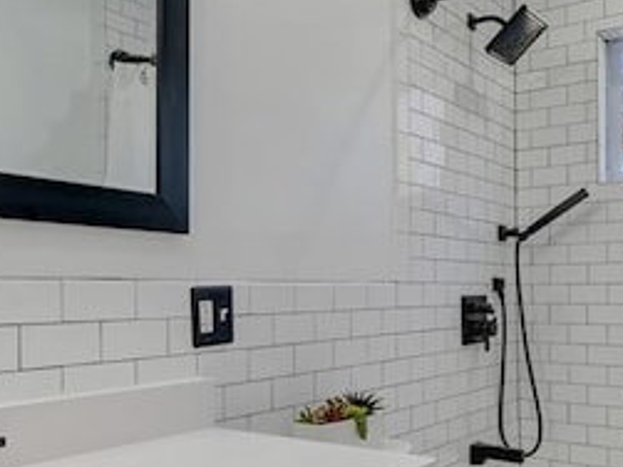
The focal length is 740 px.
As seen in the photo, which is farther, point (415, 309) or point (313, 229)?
point (415, 309)

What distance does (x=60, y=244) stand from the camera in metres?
1.39

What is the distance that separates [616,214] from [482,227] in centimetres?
49

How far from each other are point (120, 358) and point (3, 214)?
1.12ft

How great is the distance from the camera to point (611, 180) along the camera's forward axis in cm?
265

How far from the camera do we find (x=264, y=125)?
5.98 feet

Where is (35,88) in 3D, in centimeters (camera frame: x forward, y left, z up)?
(140, 48, 25)

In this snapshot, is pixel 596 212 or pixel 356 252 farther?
pixel 596 212

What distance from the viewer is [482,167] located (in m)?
2.69

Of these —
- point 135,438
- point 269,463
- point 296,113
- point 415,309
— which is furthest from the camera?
point 415,309

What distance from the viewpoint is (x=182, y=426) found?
1.52 m

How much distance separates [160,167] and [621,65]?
1.98 metres

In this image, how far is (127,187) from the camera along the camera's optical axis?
1499 millimetres

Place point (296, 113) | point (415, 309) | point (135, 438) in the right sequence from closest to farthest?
point (135, 438), point (296, 113), point (415, 309)

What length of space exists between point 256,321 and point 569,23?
183 cm

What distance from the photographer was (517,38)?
7.78 feet

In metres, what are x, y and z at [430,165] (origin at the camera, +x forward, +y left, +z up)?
(2.41, -0.40, 0.22)

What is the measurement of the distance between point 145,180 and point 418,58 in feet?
3.89

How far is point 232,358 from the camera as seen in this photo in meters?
1.67

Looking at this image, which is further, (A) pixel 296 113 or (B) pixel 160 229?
(A) pixel 296 113

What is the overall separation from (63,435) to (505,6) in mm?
2278

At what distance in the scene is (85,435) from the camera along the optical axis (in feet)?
4.41

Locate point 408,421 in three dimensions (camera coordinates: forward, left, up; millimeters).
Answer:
(2212, -304, -581)
